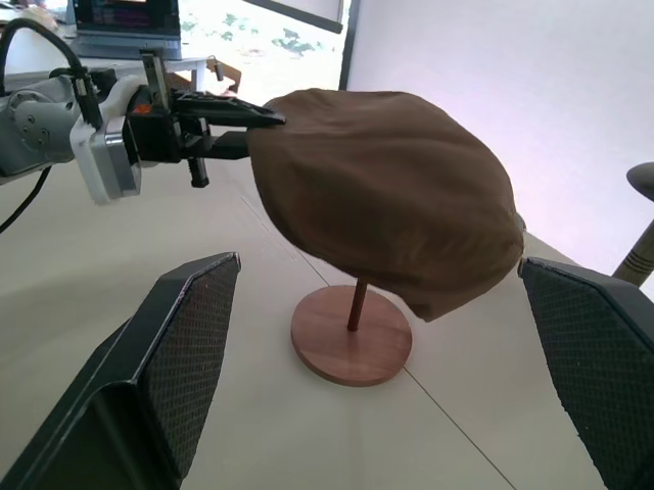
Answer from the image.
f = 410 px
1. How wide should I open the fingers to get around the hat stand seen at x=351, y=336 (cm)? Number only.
14.0
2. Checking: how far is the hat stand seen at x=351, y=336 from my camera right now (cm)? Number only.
46.1
